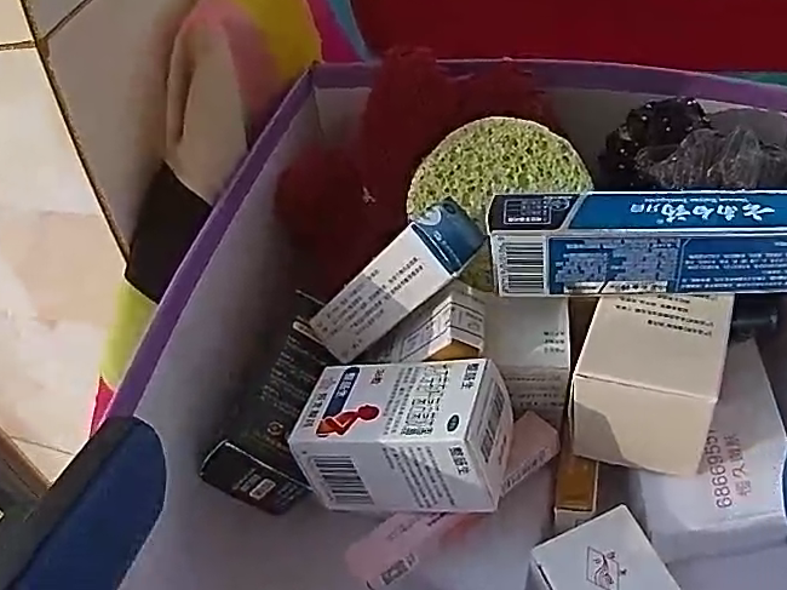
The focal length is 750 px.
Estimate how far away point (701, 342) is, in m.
0.241
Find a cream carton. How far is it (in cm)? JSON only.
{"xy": [648, 385], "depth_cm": 23.1}
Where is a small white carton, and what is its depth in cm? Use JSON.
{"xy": [605, 579], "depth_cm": 21.8}
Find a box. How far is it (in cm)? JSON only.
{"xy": [194, 307], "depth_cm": 24.1}
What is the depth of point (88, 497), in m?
0.080
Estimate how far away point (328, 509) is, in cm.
25.8
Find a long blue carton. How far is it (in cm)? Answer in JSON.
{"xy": [666, 242], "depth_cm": 24.3}
